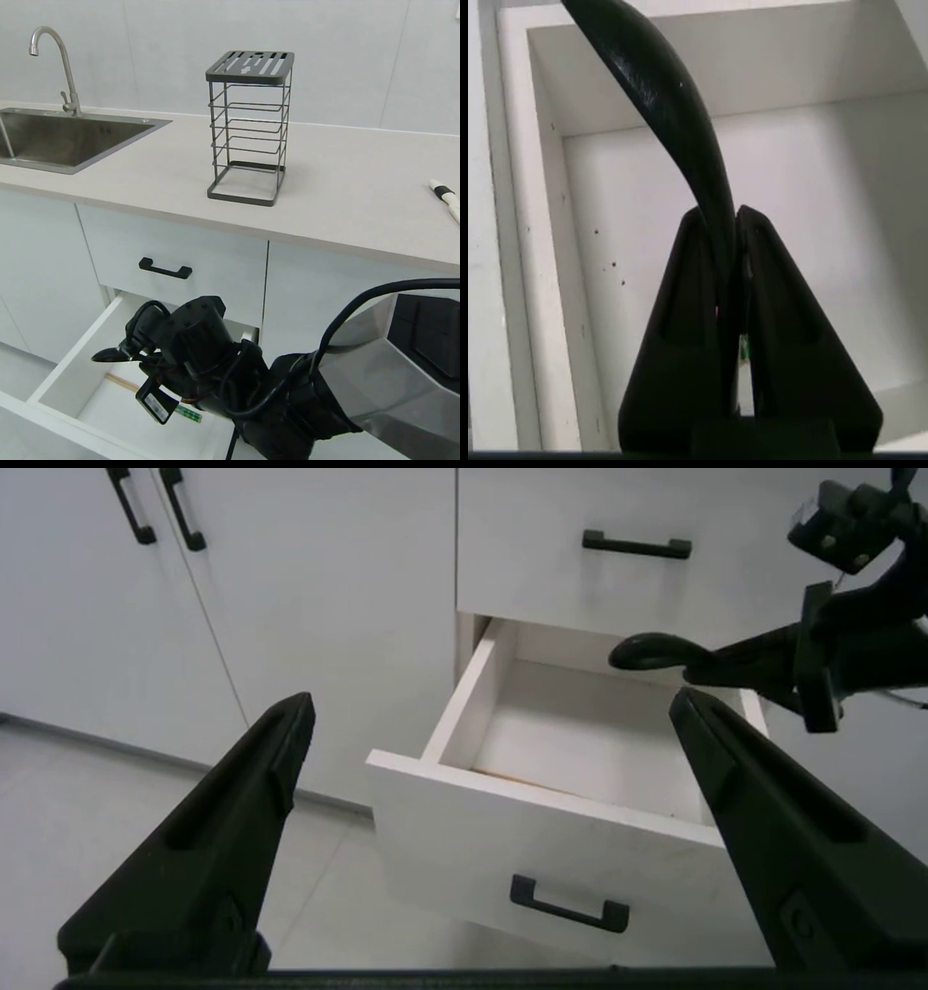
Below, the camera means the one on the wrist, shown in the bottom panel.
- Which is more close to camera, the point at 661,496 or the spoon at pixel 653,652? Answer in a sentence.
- Of the two, the point at 661,496 and the spoon at pixel 653,652, the one nearest the camera is the spoon at pixel 653,652.
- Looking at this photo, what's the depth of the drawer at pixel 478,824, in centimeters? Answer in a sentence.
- The depth of the drawer at pixel 478,824 is 38.1cm.
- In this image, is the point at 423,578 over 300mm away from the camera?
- yes
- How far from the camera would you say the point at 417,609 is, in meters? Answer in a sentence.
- In this image, the depth of the point at 417,609 is roughly 0.570m.
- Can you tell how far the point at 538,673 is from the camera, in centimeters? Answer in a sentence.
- The distance between the lens and the point at 538,673 is 72.5cm.
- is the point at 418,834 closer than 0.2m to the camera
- no
